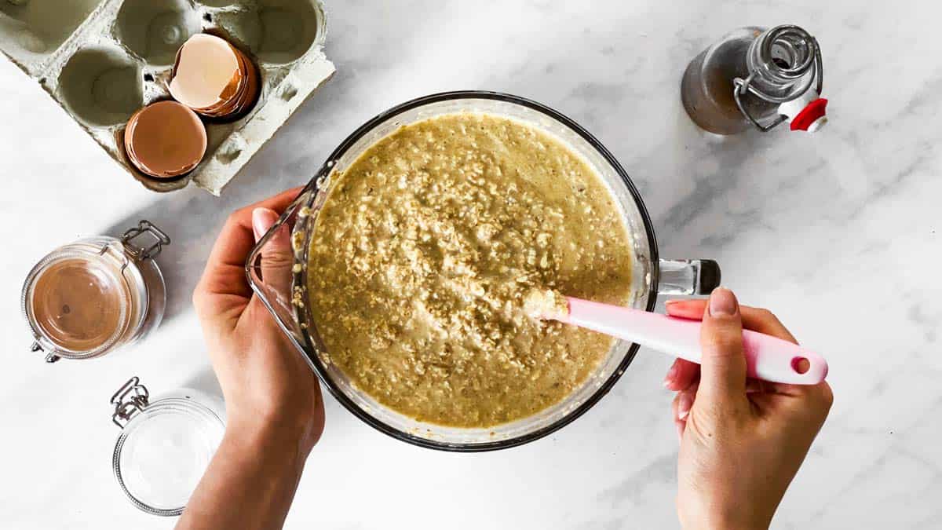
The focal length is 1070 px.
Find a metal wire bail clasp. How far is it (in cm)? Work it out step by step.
Pixel: (779, 70)
Opposite edges: (744, 115), (809, 33)
Size in the image = √((809 − 744)² + (115 − 33)²) = 105 px
Actual size ≈ 5.4 cm
Distance from the camera = focal length × actual size / size in the image = 1070 × 5.4 / 105 = 55.0 cm
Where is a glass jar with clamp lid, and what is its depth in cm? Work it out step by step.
Pixel: (95, 294)
Opposite edges: (33, 336), (169, 243)
Size in the image = √((169 − 33)² + (336 − 243)²) = 165 px
Actual size ≈ 9.3 cm
Distance from the camera = focal length × actual size / size in the image = 1070 × 9.3 / 165 = 60.3 cm
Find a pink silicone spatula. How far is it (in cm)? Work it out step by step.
Pixel: (688, 341)
Opposite edges: (543, 316), (826, 373)
Size in the image = √((826 − 543)² + (373 − 316)²) = 289 px
Actual size ≈ 13.4 cm
Distance from the camera = focal length × actual size / size in the image = 1070 × 13.4 / 289 = 49.6 cm
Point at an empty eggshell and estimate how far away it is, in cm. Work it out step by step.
Pixel: (165, 140)
Opposite edges: (124, 140), (206, 140)
Size in the image = 206 − 124 = 82 px
Actual size ≈ 4.5 cm
Distance from the camera = focal length × actual size / size in the image = 1070 × 4.5 / 82 = 58.7 cm
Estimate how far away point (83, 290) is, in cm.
61.2
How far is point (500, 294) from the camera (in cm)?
52.7
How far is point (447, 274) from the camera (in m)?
0.529
